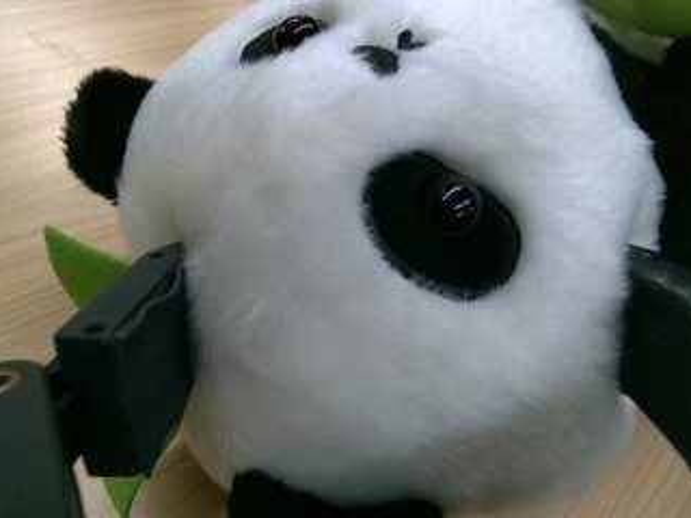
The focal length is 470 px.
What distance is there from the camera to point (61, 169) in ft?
0.59

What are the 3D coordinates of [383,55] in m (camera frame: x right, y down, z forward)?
(0.006, -0.031, 0.070)

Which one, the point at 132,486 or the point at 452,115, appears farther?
the point at 132,486

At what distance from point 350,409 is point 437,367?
0.55 inches

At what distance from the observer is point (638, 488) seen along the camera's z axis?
0.508ft

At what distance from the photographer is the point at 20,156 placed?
0.18 metres

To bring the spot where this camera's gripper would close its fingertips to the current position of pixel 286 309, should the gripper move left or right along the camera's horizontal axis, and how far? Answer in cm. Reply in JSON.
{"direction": "left", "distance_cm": 2.0}

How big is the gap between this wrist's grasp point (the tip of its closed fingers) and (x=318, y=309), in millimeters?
45

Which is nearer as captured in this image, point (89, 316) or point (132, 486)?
point (89, 316)

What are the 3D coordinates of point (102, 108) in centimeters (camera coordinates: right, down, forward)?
(-5.2, -3.2, 9.9)

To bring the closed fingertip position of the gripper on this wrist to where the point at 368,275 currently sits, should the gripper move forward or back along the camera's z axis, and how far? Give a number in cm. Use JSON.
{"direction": "back", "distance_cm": 4.4}

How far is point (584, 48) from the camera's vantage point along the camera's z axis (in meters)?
0.07

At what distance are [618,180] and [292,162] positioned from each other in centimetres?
5.0

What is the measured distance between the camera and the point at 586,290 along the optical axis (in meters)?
0.07

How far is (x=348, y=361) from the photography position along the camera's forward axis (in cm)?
6.8

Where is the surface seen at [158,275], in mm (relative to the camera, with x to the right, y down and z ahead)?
(-31, 3, 79)

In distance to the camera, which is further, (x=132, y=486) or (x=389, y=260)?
(x=132, y=486)

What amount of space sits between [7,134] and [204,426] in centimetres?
16.8

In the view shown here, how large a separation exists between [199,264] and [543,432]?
61 millimetres

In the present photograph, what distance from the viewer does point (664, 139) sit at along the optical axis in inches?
3.02

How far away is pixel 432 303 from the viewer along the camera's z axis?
0.07 meters

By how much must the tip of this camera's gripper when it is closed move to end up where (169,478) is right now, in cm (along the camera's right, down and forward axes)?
(-5.8, 5.3, 1.3)

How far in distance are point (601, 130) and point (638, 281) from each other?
0.94 inches

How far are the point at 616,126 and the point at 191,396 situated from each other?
0.274 feet

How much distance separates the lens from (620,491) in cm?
15.3
